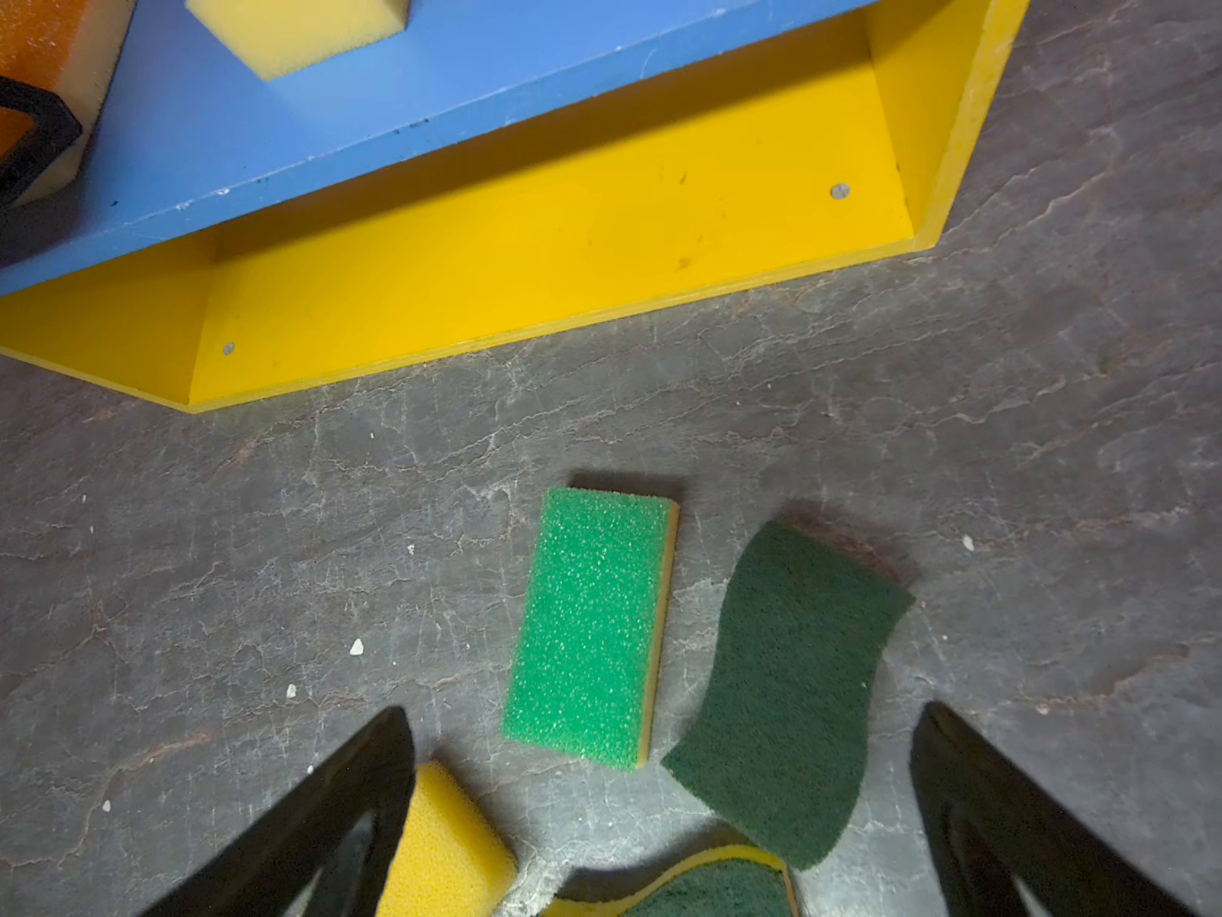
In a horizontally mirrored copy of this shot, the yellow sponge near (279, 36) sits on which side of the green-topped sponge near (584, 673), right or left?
Right

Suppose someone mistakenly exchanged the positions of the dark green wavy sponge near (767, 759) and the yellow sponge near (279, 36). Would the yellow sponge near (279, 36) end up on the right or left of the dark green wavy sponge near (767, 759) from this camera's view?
Right

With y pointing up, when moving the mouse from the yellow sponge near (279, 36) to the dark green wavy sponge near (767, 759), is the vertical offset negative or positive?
Negative

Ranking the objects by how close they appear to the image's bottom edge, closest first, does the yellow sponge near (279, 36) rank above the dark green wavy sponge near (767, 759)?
No

